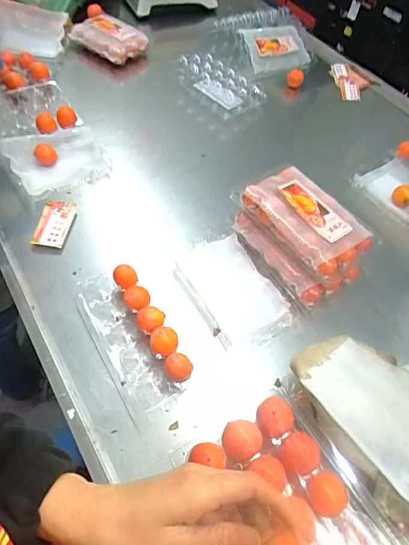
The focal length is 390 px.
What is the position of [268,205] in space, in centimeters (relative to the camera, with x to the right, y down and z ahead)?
(10.8, -11.3, 65.6)

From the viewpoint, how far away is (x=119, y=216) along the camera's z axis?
29.87 inches

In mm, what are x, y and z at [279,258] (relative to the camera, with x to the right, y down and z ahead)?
(131, -25, 681)

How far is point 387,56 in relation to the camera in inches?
57.61

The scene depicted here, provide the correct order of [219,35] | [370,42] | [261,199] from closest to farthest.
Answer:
1. [261,199]
2. [219,35]
3. [370,42]

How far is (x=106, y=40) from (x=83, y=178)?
48.1 centimetres

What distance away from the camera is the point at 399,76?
1456 mm

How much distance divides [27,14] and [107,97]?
263mm

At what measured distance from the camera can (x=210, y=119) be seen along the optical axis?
1024 millimetres

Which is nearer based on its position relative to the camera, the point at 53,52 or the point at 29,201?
the point at 29,201

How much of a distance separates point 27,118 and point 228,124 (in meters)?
0.48

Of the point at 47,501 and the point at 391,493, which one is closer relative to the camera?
the point at 47,501

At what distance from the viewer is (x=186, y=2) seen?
3.927 feet

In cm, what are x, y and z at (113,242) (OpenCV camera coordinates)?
(-16.9, -5.5, 71.9)

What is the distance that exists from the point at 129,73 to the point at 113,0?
1.157 ft

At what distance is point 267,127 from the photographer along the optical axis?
3.425 ft

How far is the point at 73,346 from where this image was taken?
2.001 feet

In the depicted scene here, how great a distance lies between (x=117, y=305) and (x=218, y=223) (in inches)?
9.69

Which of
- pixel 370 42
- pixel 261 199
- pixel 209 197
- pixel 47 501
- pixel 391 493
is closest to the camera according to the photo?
pixel 47 501

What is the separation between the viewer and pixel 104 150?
83.5 cm

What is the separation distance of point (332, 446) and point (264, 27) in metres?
1.15

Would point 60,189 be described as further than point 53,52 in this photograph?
No

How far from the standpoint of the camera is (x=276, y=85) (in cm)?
109.8
